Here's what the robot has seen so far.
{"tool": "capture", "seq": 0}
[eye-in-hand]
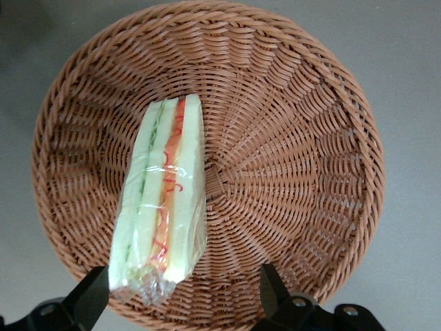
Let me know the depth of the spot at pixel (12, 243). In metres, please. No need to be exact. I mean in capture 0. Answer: 0.31
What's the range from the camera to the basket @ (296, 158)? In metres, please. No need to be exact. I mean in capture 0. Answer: 0.25
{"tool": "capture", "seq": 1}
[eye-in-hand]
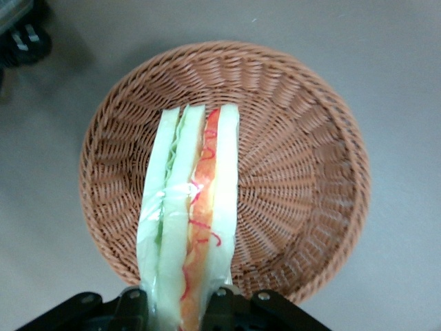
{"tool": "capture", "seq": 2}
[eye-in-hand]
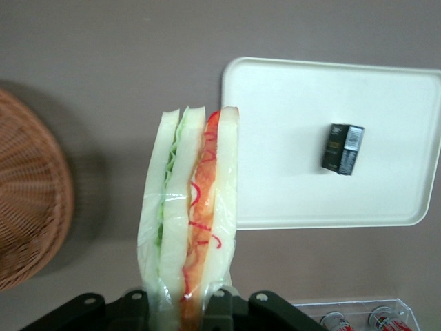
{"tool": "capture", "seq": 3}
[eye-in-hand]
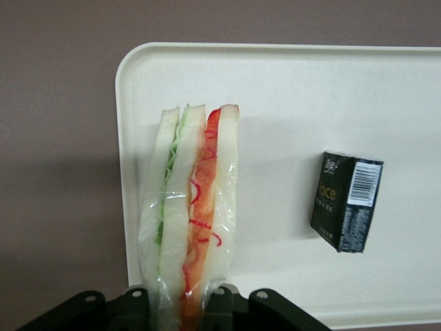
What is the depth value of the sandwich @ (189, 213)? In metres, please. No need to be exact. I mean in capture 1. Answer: 0.12
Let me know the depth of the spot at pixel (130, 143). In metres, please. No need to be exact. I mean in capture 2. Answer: 0.40
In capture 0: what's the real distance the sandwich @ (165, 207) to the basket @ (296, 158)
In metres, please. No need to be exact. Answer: 0.13
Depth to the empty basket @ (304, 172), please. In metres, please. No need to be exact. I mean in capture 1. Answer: 0.30
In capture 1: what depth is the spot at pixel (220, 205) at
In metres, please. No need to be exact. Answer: 0.13
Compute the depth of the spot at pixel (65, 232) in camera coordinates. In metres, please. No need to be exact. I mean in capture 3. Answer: 0.24
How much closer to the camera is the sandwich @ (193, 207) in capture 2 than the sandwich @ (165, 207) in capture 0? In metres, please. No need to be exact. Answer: 0.05
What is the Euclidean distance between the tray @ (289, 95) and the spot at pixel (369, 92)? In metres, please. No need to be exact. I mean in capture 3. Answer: 0.07
